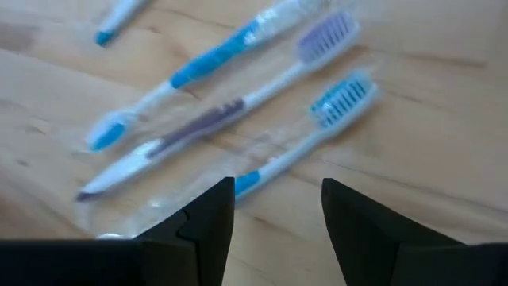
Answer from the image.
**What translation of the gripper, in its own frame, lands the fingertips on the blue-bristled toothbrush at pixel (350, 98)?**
Right 3.2cm; up 3.5cm; forward 1.8cm

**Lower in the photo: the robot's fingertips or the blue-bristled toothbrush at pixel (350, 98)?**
The robot's fingertips

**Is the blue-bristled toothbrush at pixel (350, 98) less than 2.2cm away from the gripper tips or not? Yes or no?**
No

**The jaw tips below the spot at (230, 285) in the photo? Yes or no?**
No

